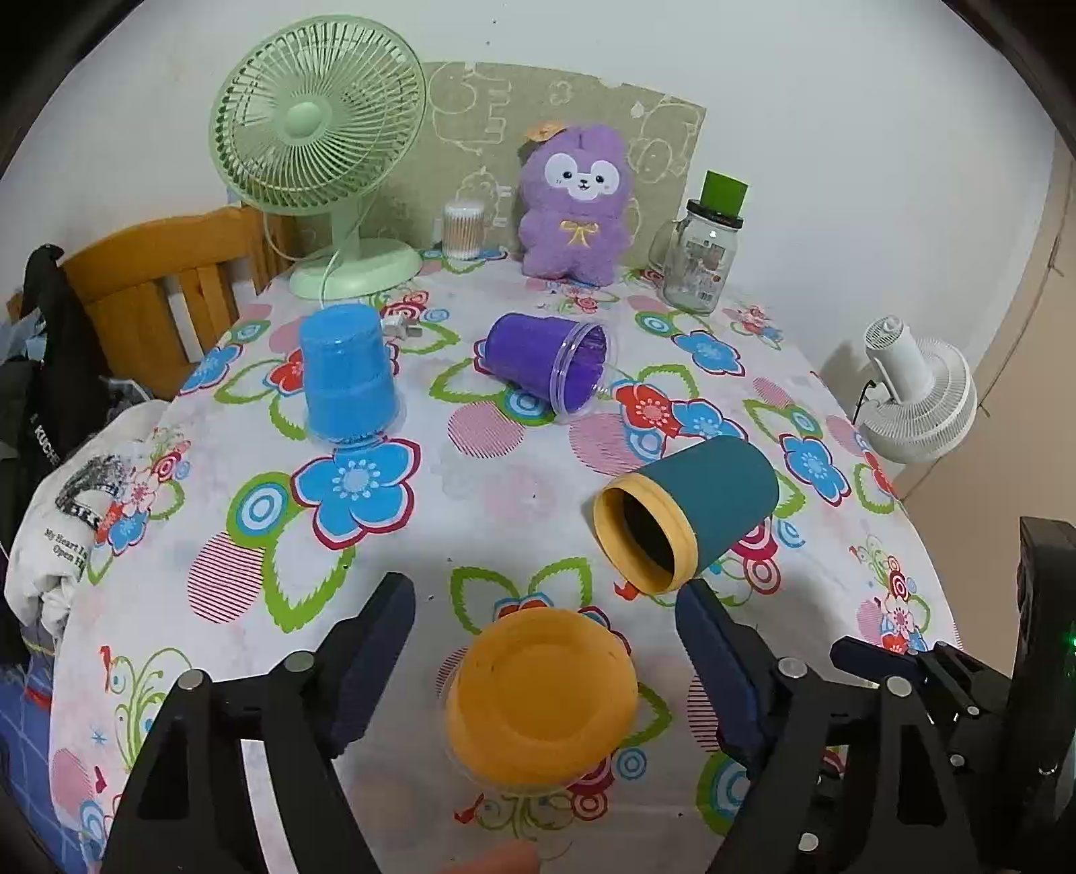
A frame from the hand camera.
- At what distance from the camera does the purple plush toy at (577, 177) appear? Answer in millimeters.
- 404 mm
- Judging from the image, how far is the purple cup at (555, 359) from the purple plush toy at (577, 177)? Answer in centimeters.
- 31.4 cm
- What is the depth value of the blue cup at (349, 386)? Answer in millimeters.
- 230 mm
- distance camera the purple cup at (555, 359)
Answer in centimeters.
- 26.0 cm
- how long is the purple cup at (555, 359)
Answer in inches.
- 3.7 in
